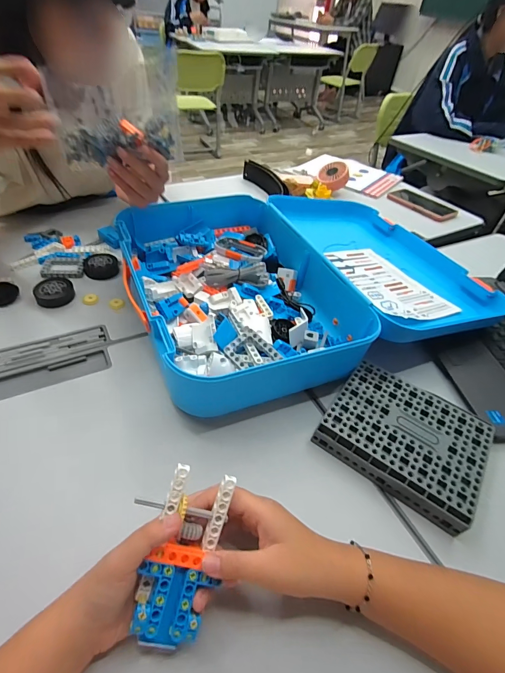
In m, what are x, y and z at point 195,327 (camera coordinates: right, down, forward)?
(-0.080, -0.012, 0.483)

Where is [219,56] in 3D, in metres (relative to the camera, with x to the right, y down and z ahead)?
(-0.204, -1.646, 2.089)

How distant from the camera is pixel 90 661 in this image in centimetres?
25.4

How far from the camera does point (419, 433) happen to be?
424 millimetres

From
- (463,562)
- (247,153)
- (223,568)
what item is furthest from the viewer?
(247,153)

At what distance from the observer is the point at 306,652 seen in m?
0.300

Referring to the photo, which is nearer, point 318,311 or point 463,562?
point 463,562

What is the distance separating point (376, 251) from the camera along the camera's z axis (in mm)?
713

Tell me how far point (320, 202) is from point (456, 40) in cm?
120.5

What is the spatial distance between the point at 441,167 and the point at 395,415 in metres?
1.164

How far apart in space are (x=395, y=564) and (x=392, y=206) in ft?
2.784

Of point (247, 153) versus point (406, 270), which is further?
point (247, 153)

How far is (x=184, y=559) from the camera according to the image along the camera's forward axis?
270mm

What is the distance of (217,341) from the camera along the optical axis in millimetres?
468

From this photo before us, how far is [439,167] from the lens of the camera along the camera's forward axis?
1.263m

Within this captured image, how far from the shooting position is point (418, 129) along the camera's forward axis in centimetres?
148.8

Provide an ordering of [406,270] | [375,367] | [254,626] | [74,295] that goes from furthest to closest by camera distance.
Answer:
[406,270]
[74,295]
[375,367]
[254,626]

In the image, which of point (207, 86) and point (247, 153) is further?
point (247, 153)

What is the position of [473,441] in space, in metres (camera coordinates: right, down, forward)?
(0.254, 0.123, 0.428)

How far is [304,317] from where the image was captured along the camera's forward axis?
1.757 feet

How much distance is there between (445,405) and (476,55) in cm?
153.2

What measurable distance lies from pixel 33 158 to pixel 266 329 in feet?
1.688

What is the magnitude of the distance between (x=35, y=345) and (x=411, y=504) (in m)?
0.512
